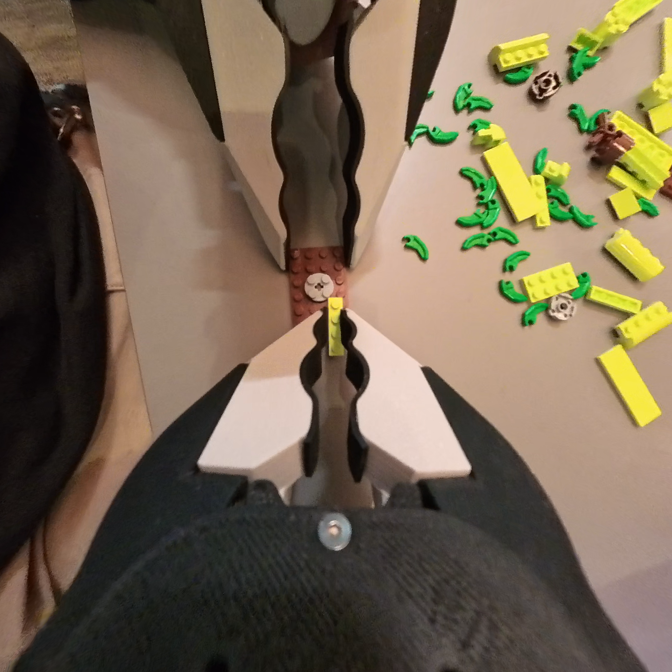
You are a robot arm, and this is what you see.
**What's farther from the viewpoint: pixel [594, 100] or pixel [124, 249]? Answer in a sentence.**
Comparing pixel [124, 249] and pixel [594, 100], the more distant object is pixel [594, 100].

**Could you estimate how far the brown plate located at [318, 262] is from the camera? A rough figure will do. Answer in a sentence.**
The range from the camera to the brown plate located at [318, 262] is 0.16 meters.

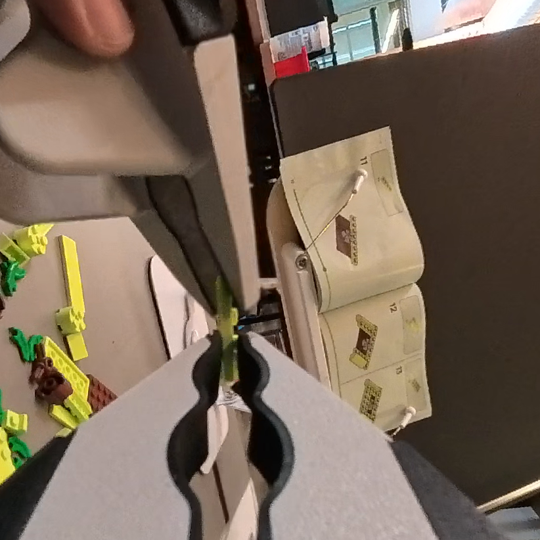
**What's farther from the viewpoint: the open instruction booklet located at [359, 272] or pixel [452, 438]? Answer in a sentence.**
Comparing pixel [452, 438] and the open instruction booklet located at [359, 272], the more distant object is pixel [452, 438].

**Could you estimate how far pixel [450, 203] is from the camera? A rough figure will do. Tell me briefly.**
The range from the camera to pixel [450, 203] is 0.51 meters.

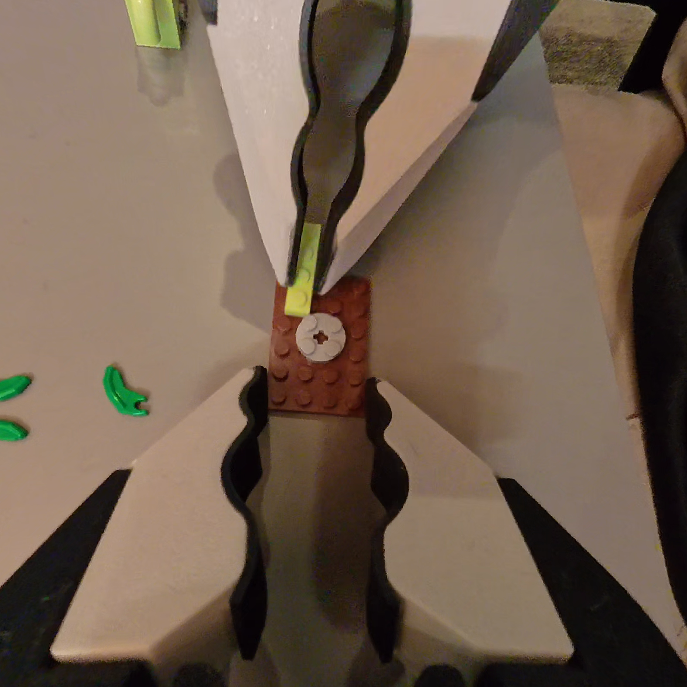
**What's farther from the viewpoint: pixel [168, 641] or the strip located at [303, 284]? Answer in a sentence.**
Comparing the strip located at [303, 284] and pixel [168, 641], the more distant object is the strip located at [303, 284].

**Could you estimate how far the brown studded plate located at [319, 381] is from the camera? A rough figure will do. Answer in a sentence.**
The range from the camera to the brown studded plate located at [319, 381] is 0.15 meters.

